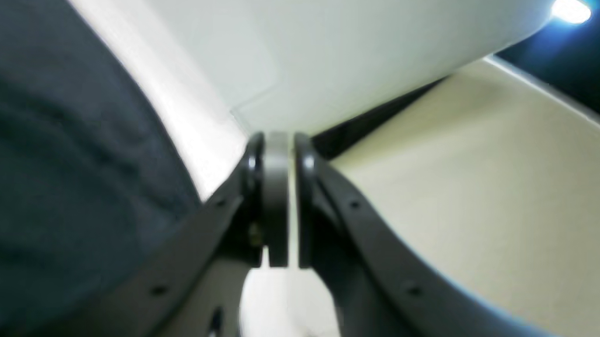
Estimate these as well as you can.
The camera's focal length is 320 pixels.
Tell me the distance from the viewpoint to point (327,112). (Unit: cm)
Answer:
52.3
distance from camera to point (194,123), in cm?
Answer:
36.0
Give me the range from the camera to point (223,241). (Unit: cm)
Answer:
7.1
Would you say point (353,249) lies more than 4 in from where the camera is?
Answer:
no
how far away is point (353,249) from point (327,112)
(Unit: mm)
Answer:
468
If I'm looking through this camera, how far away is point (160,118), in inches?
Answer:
11.5
